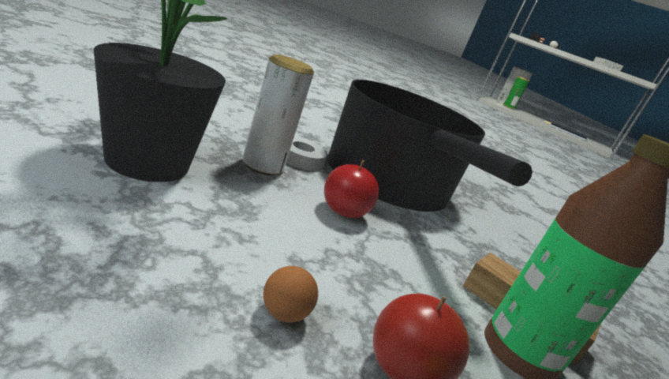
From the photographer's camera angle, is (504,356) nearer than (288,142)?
Yes

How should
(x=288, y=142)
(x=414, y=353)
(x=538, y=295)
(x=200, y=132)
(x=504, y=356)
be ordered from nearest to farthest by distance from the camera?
(x=414, y=353)
(x=538, y=295)
(x=504, y=356)
(x=200, y=132)
(x=288, y=142)

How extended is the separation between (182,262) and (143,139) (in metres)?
0.130

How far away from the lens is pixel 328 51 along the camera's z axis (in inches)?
65.65

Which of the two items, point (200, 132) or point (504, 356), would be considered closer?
point (504, 356)

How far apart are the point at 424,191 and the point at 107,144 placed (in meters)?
0.368

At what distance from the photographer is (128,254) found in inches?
12.56

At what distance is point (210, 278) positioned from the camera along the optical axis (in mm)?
325

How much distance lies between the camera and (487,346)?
36.4cm

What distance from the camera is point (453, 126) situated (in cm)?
67.2

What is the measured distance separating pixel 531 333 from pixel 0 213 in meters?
0.410

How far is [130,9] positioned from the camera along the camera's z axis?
1127 millimetres

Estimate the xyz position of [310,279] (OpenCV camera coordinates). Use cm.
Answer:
(-1.7, 6.4, 30.3)

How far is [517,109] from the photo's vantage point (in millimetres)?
1929

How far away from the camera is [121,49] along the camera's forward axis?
40.4cm

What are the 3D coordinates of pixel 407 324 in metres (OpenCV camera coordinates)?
(0.046, 0.086, 0.272)

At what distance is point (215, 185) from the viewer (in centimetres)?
45.2

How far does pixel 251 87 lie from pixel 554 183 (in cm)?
70.1

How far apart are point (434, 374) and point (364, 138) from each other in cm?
33.9

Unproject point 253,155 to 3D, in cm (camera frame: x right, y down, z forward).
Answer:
(-9.5, -4.0, 50.3)

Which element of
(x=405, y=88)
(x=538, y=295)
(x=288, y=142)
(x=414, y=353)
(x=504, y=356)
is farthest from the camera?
(x=405, y=88)

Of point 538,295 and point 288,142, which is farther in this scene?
point 288,142

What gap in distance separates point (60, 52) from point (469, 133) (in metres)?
0.636
